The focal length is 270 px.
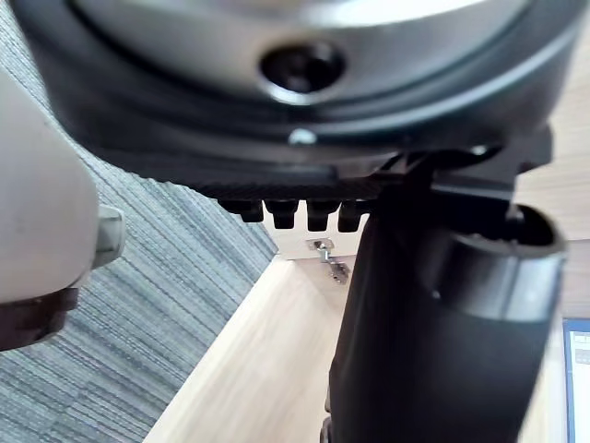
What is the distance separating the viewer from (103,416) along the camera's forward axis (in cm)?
37.0

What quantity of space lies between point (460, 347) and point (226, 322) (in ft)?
1.66

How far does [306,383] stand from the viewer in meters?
0.53

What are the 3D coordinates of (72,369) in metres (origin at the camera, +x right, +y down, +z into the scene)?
(-0.302, 0.169, 0.353)

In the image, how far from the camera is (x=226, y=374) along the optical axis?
42.5cm

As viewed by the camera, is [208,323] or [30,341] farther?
[208,323]

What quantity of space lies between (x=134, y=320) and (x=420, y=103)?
18.60 inches

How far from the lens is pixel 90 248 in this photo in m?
0.14

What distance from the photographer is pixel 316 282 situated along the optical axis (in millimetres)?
539

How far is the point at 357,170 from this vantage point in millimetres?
61

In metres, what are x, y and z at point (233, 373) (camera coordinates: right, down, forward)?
(-0.115, 0.211, 0.432)

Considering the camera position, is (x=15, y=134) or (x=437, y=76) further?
(x=15, y=134)

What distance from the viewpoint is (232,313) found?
0.51m

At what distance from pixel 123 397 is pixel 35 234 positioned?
1.296 ft

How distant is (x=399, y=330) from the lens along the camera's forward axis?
0.172 ft

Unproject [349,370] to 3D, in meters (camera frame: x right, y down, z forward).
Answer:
(0.010, 0.030, 0.063)

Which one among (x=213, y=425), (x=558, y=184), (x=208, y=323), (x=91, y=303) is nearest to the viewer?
(x=558, y=184)

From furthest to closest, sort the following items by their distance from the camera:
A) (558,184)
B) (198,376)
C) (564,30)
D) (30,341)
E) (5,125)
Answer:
(198,376), (558,184), (30,341), (5,125), (564,30)

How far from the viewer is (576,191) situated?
0.726ft

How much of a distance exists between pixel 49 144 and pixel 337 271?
0.41m

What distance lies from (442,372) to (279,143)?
5.0 cm

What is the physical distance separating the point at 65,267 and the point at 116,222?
5.4cm
